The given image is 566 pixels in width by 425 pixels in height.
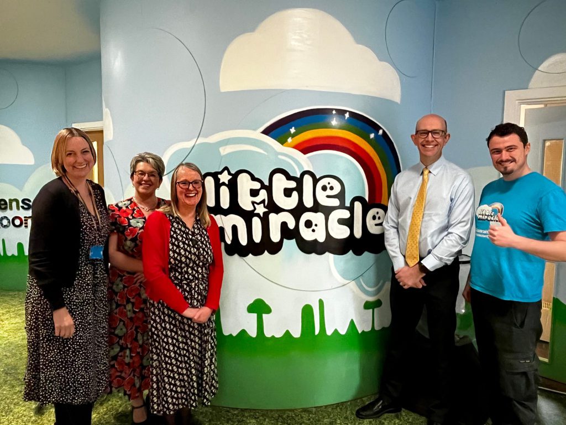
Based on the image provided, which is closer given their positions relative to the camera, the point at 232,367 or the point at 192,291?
the point at 192,291

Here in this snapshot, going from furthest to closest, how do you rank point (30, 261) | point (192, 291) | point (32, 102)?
point (32, 102) > point (192, 291) > point (30, 261)

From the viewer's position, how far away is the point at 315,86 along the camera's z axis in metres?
2.32

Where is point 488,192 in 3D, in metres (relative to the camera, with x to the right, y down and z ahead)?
(1.00, -0.10, 1.95)

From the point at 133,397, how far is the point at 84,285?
79cm

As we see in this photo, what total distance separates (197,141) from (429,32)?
1.76 meters

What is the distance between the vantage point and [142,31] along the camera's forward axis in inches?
94.6

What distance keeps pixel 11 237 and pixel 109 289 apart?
3.94 metres

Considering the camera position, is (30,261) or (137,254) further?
(137,254)

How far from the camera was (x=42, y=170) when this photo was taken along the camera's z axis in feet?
16.7

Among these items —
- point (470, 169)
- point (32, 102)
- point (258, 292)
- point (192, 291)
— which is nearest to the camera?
point (192, 291)

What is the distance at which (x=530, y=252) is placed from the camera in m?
1.63

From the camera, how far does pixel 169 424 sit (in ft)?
6.77

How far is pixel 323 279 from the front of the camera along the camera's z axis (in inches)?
94.9

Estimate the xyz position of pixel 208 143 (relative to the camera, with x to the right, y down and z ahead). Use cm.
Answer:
(-44, -41, 233)

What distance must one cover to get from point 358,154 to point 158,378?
1.64m

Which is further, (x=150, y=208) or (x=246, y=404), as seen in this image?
(x=246, y=404)

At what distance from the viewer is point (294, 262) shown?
2.37m

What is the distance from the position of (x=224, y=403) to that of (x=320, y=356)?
2.16ft

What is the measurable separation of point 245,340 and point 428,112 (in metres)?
1.97

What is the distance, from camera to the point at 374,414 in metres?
2.35

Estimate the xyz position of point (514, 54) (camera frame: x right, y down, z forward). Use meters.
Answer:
(1.55, -1.06, 2.67)

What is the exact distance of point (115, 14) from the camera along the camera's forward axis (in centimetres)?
252
